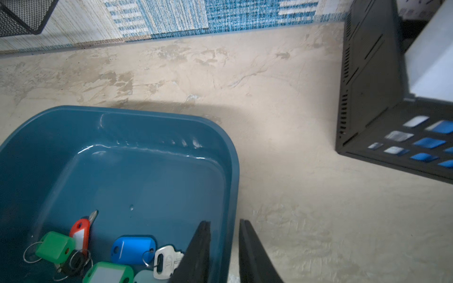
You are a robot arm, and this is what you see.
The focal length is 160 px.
- Lateral offset, tool tip to the silver key @ (172, 257)? Reply in plain English.
- That's 5.1 centimeters to the left.
- In the left-right direction, how far is the green-tagged key @ (57, 247) from the fingers? Reply in plain English.
- My estimate is 17.0 centimeters to the left.
- At what distance from the camera does the green-tagged key @ (57, 247) appear? Reply in plain English.
- Somewhere near 16.1 centimeters.
- how far in front of the tool tip is the silver key @ (172, 257), along the approach
Reply in plain English.
- The silver key @ (172, 257): 2.8 centimeters.
- Looking through the wrist camera, do I go up or down to face the green-tagged key @ (57, 247) head-on? Reply in plain English.
- Down from the camera's view.
